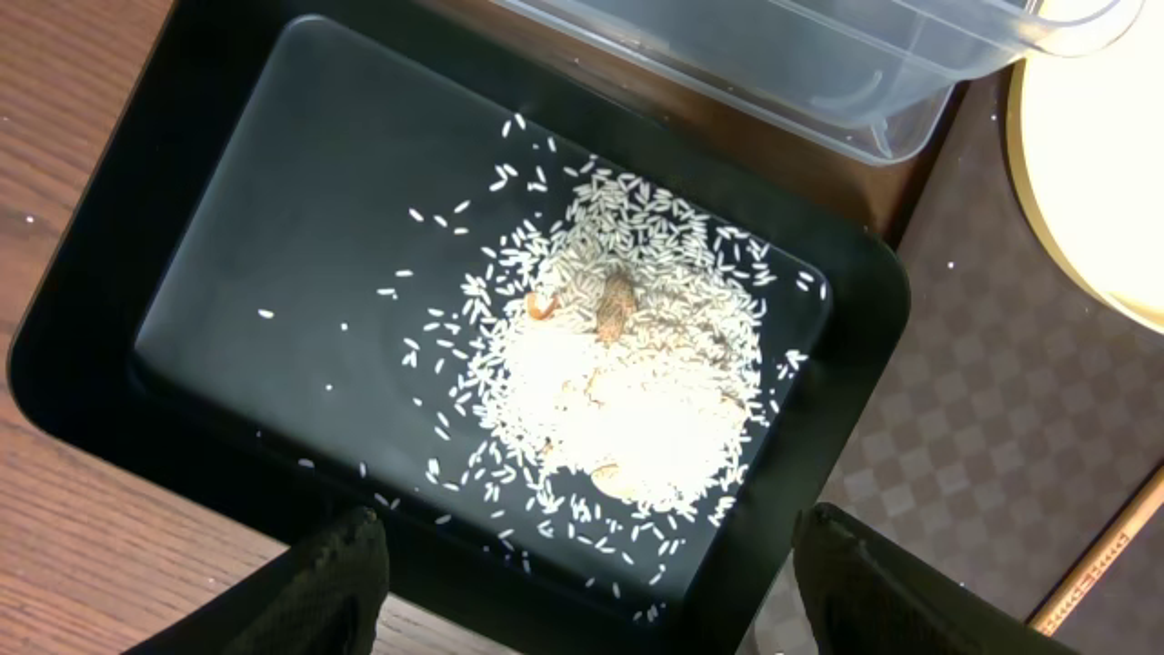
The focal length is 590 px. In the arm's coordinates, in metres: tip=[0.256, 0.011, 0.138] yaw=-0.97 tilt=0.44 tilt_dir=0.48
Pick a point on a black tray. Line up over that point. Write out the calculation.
Black tray: at (168, 415)
Going straight down, the gripper lands at: (563, 404)
Offset right in the picture ~ -0.158 m
Offset up in the picture ~ -0.007 m
Picture right, in the arm's axes = (cos(yaw), sin(yaw)) = (cos(-0.97), sin(-0.97)) = (0.565, -0.825)
Picture up, in the arm's axes = (-sin(yaw), cos(yaw)) = (0.825, 0.565)
Move = offset right * picture right + offset up * picture up = -0.158 * (0.565, -0.825) + (-0.007) * (0.825, 0.565) = (-0.095, 0.126) m
Target = tip + move = (0.256, 0.011) + (-0.095, 0.126) = (0.161, 0.137) m
Length of the move = sqrt((-0.095)**2 + 0.126**2) = 0.158 m
Lined up already (within 0.02 m)? 0.158 >= 0.02, so no
